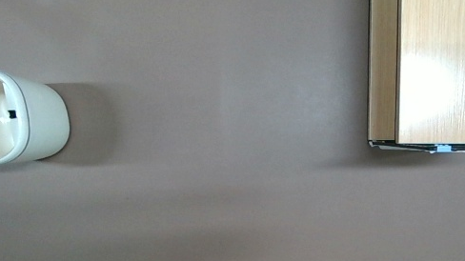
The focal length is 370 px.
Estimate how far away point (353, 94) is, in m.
0.639
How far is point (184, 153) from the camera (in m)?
0.636
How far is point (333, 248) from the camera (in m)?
0.662
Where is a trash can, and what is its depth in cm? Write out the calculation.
Position in the image: (21, 113)
Endpoints: (22, 79), (22, 160)
Size in pixels = 160 − 79 = 81 px
Physical size ≈ 11.4 cm
Depth = focal length × physical size / size in pixels = 370 × 11.4 / 81 = 52.1 cm
